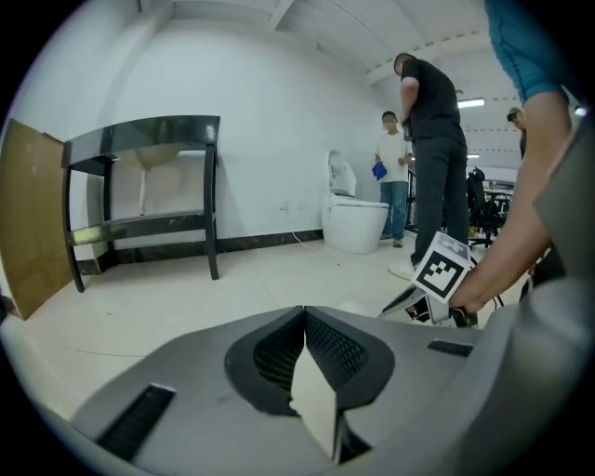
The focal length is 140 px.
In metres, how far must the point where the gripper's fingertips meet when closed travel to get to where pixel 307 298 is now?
0.528

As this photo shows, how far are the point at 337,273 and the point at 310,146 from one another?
4.388 feet

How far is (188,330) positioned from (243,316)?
20.4 centimetres

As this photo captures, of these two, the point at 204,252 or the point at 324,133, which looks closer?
the point at 204,252

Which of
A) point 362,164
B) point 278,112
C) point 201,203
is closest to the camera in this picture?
point 201,203

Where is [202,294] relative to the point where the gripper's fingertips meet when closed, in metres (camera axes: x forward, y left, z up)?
(0.454, 0.478, -0.229)

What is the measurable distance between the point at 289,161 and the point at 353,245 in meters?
1.022

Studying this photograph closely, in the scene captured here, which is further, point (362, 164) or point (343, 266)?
point (362, 164)

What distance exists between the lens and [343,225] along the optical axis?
1.221 m

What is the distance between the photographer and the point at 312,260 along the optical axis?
102.9cm

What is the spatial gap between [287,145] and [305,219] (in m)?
0.795

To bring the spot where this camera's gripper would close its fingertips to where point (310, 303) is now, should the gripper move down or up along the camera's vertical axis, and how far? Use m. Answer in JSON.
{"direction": "down", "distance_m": 0.234}

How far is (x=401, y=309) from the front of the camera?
0.203 metres

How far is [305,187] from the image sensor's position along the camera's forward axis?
1.443 m

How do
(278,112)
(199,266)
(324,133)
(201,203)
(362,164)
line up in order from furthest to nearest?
(362,164), (324,133), (278,112), (201,203), (199,266)

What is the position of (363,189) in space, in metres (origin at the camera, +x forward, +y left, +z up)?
(1.933, -0.950, 0.692)

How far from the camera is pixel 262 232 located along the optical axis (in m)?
1.303

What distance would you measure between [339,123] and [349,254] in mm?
1681

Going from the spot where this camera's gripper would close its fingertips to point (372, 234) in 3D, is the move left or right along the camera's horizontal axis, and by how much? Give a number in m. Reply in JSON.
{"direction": "right", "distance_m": 0.603}

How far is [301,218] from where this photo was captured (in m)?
1.488

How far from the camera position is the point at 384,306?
49.7cm

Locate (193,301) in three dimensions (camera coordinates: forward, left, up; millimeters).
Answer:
(500, 471, -294)

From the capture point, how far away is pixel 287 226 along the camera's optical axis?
1422 millimetres

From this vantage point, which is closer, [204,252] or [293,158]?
[204,252]

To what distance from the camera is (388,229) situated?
5.600ft

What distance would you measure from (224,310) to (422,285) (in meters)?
0.624

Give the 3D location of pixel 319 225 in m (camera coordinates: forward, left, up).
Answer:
(1.622, -0.223, 0.117)
